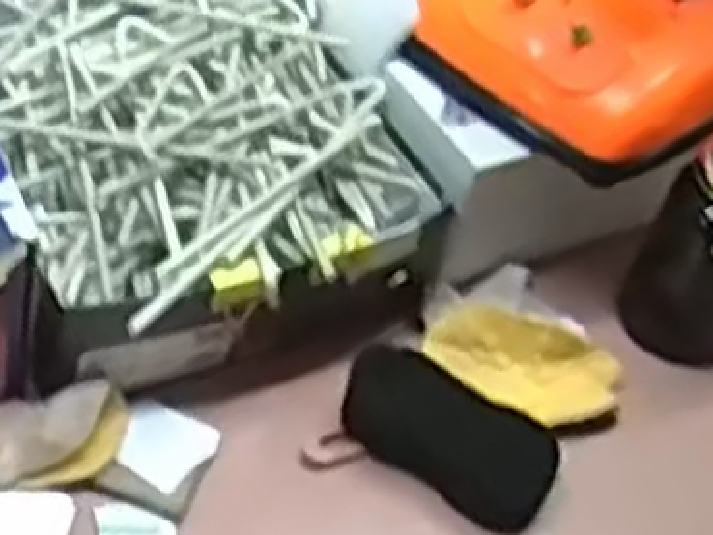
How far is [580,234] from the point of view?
3.030ft

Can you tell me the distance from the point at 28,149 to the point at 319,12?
22.8cm

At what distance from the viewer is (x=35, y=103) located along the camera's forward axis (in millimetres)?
828

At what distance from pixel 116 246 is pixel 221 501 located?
0.517ft

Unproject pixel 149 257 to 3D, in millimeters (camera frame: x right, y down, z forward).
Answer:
(-122, -6, 829)

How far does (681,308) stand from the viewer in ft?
3.04

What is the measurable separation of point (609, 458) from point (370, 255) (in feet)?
0.61

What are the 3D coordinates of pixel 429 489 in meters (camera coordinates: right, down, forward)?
(0.040, 0.127, 0.824)

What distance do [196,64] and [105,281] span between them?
0.523ft

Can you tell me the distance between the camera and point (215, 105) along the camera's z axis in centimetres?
85.5

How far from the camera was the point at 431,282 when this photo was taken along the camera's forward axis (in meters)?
0.89

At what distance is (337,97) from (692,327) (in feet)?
0.87

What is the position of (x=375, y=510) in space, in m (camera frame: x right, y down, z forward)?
(0.010, 0.137, 0.810)

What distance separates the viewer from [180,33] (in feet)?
2.88

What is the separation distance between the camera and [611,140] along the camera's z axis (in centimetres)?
86.2

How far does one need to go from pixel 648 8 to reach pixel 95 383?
386 millimetres

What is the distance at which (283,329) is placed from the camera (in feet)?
2.89

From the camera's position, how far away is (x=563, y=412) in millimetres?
883
